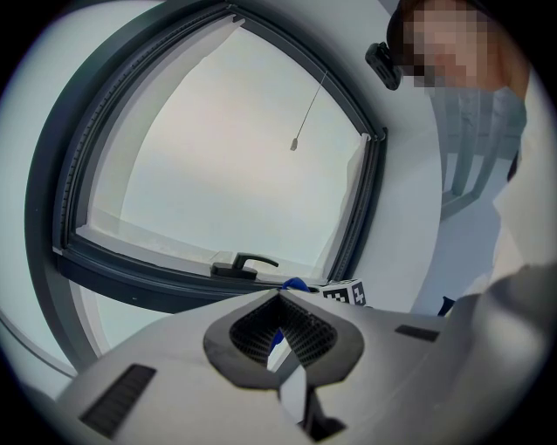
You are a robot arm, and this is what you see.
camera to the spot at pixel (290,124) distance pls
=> I'd say 33.3 cm.
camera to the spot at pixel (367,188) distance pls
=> I'd say 48.8 cm.
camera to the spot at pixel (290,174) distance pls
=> I'd say 36.4 cm.
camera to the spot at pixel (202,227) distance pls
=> I'd say 27.7 cm.
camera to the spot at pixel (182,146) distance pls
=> I'd say 22.2 cm.
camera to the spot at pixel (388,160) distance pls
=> I'd say 47.6 cm.
